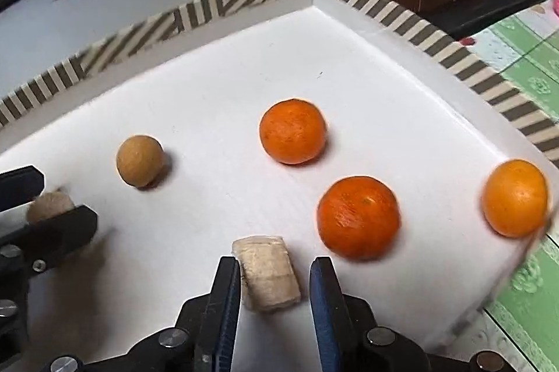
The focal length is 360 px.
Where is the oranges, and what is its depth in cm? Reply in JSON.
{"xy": [292, 130], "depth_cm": 15.6}
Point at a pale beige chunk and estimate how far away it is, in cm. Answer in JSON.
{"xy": [266, 273], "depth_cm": 12.0}
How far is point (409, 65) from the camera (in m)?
0.200
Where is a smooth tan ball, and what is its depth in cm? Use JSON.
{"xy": [139, 161], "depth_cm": 15.7}
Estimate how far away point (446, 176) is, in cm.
16.1
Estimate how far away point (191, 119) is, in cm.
19.4
